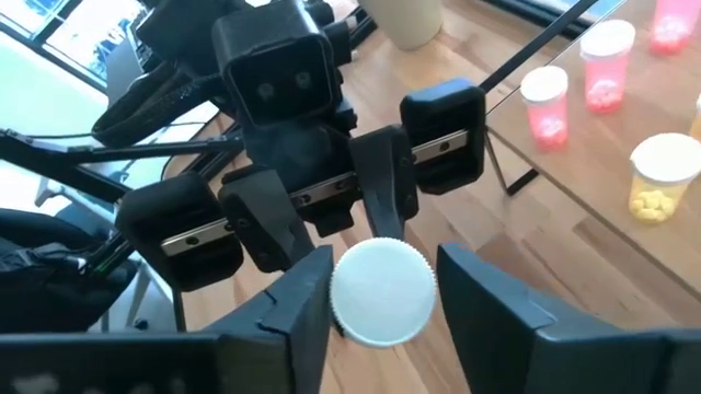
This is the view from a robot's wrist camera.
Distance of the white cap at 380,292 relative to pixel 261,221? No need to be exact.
9 centimeters or so.
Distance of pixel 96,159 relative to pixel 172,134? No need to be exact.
27 centimeters or so.
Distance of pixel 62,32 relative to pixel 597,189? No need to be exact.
426 centimeters or so.
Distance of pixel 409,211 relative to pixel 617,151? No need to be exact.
17 centimeters or so.
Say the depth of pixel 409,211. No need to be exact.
Somewhere near 19 centimeters.
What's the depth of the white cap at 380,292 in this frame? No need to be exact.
Around 9 centimeters.
